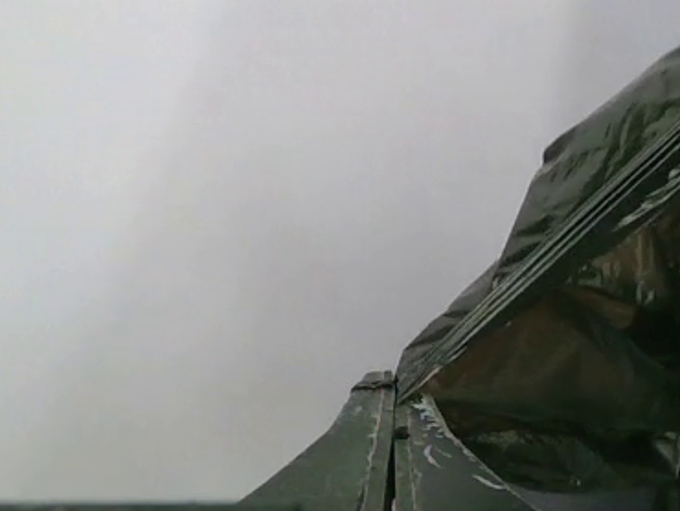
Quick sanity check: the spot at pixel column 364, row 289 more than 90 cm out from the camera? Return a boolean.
False
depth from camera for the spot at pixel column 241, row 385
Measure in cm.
49.8
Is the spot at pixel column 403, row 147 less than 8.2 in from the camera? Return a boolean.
False
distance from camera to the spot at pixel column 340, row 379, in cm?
54.0
